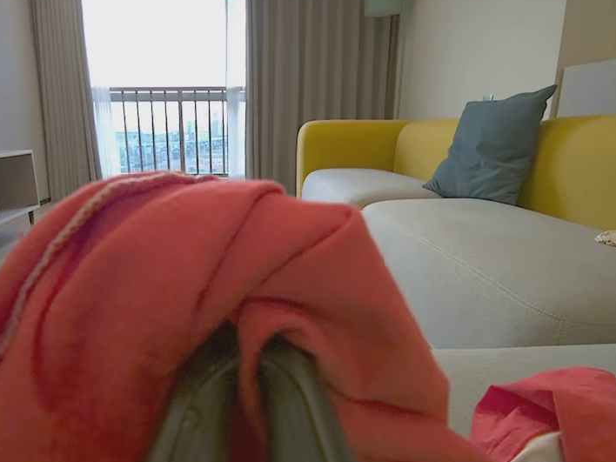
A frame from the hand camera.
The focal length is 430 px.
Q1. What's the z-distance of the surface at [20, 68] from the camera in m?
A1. 2.80 m.

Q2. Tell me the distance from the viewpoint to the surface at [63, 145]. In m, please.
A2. 3.21 m.

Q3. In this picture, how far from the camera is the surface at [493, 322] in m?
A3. 0.86 m.

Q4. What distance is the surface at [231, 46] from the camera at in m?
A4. 3.44 m.

